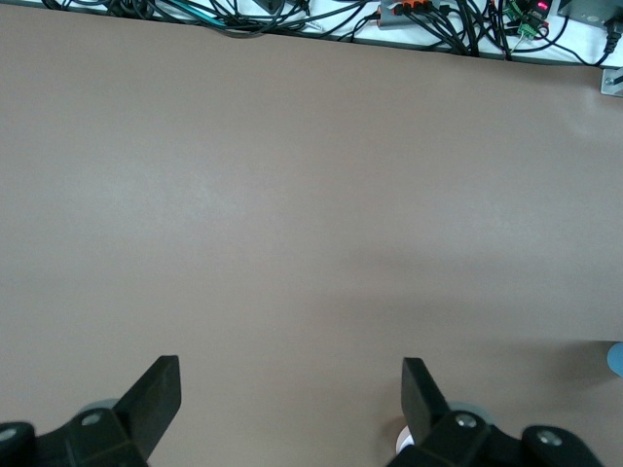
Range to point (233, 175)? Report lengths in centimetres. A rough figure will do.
61 cm
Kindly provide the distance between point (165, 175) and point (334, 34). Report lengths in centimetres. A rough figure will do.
36 cm
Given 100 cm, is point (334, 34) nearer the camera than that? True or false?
true
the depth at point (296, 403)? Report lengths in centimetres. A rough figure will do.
62 cm
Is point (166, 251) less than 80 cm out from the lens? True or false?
true
